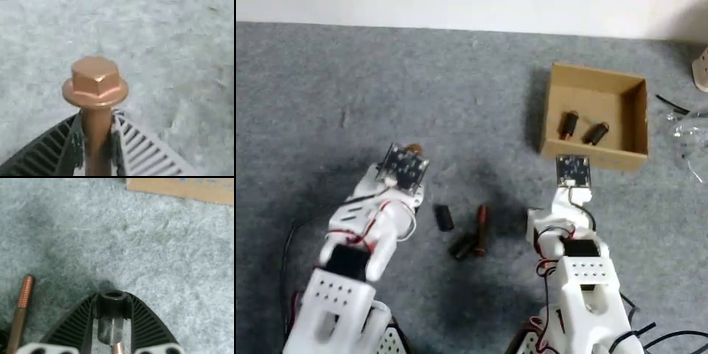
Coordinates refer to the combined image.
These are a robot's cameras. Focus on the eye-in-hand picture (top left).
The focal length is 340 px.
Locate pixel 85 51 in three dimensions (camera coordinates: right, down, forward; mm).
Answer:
(-28, -32, 294)

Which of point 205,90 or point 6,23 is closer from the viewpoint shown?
point 205,90

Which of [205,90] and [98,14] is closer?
[205,90]

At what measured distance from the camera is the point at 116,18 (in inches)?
12.12

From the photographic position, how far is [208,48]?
26.8cm

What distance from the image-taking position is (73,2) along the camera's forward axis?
13.10 inches

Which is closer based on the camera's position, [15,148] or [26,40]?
[15,148]

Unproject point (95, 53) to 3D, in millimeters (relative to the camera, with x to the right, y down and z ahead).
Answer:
(-19, -30, 290)

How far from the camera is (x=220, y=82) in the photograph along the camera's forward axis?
249 mm

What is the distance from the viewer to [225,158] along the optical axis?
0.219 meters

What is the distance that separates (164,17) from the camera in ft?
0.971

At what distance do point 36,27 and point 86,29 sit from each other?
5.2 centimetres

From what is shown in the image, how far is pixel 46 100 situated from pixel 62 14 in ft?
0.321

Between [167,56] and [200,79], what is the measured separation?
3.4 centimetres

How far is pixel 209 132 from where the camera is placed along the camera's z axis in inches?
9.08

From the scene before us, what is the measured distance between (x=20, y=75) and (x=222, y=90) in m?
0.167

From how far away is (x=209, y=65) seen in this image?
0.259 metres

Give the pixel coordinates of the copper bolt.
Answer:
(96, 84)
